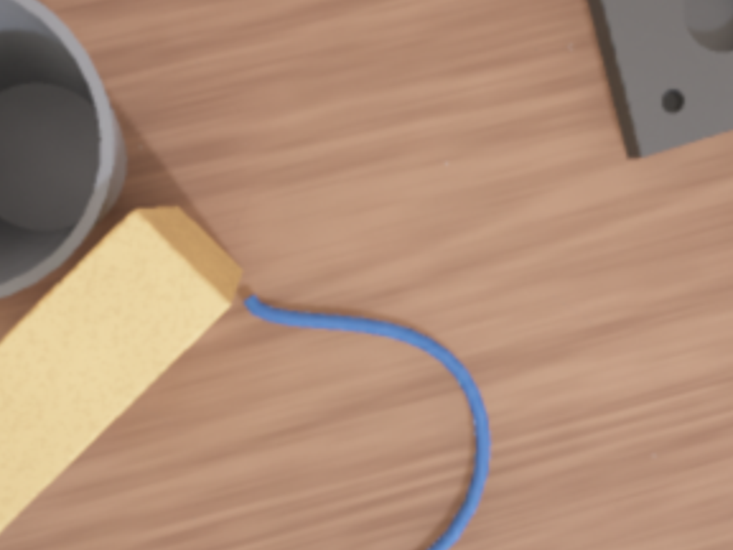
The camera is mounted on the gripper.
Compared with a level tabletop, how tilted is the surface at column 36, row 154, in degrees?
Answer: 0 deg
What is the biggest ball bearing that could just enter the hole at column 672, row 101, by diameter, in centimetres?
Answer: 0.9 centimeters
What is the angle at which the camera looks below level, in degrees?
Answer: 83 deg
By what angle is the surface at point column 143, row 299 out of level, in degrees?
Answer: 0 deg
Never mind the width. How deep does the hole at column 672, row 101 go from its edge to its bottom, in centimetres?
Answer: 0.7 centimeters
